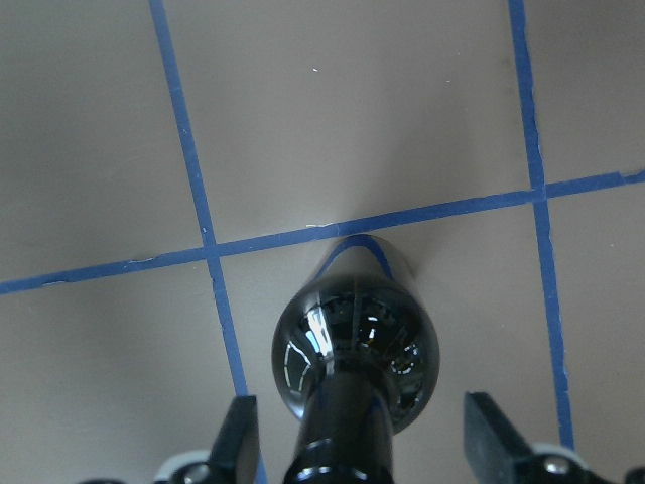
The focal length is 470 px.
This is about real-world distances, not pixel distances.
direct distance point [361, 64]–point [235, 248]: 16.2 centimeters
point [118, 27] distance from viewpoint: 33.6 centimeters
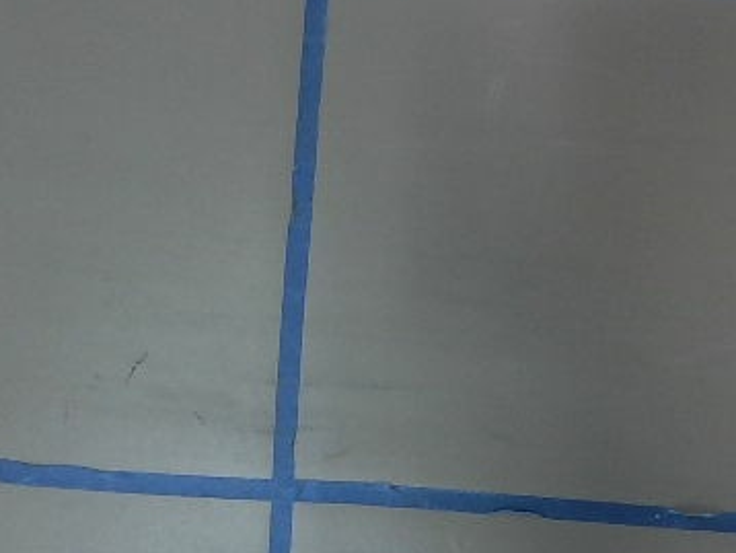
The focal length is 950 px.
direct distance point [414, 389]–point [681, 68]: 18.6 centimeters
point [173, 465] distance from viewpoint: 43.3 centimeters
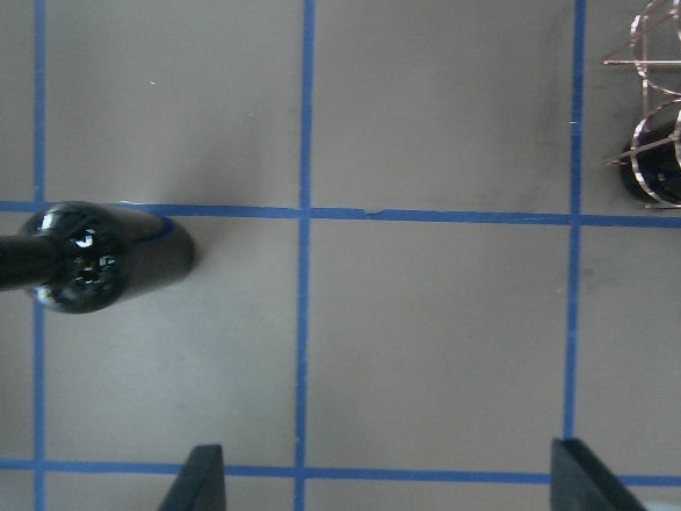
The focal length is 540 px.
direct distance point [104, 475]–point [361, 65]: 44.2 centimeters
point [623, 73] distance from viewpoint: 47.4 centimeters
